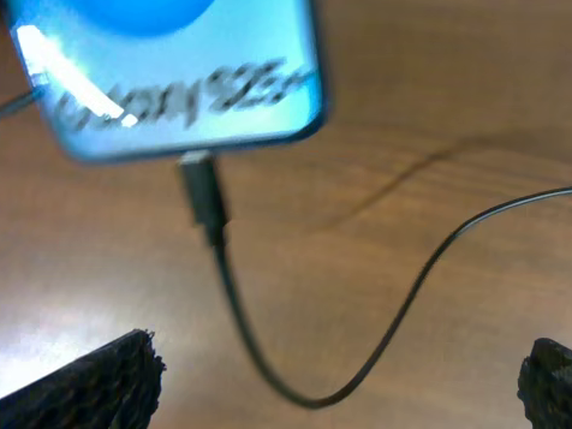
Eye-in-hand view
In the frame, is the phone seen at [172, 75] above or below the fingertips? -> above
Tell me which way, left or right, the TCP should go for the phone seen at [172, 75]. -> left
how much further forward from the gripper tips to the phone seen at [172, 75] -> 2.4 centimeters
